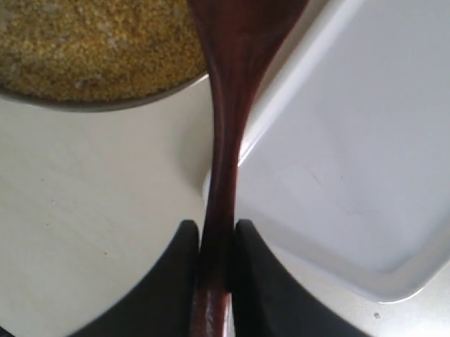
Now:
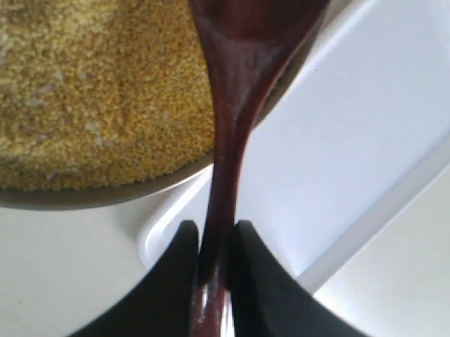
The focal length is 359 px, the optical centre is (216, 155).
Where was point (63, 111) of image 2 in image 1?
[76, 13]
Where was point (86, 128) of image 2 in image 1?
[98, 28]
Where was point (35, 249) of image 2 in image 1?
[114, 198]
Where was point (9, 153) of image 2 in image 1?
[34, 57]
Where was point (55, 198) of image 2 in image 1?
[83, 105]
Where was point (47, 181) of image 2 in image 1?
[77, 90]
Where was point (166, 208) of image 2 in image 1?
hidden
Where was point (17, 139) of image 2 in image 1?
[38, 42]
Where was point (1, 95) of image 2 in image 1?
[23, 3]
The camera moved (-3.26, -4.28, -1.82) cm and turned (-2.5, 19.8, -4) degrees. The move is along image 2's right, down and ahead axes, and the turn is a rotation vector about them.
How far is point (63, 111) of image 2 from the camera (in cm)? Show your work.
Same point in image 1: (76, 13)
Lens distortion: small
With the camera's turn undone = (76, 13) rotated by (2.5, -19.8, 4) degrees = (-88, -58)
Shift in y = -58 - 111 = -169 px
Pixels from centre = -58 - 155 = -213 px
Depth = (focal length · move down - pixels from centre · move ahead) / shift = (359 · (-4.28) - (-213) · (-1.82)) / (-169) = (-1536.52 - 387.66) / (-169) = -1924.18 / (-169) = 11.4 cm
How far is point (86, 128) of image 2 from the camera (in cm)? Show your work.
Same point in image 1: (98, 28)
Lens distortion: small
With the camera's turn undone = (98, 28) rotated by (2.5, -19.8, 4) degrees = (-56, -33)
Shift in y = -33 - 128 = -161 px
Pixels from centre = -33 - 155 = -188 px
Depth = (focal length · move down - pixels from centre · move ahead) / shift = (359 · (-4.28) - (-188) · (-1.82)) / (-161) = (-1536.52 - 342.16) / (-161) = -1878.68 / (-161) = 11.7 cm
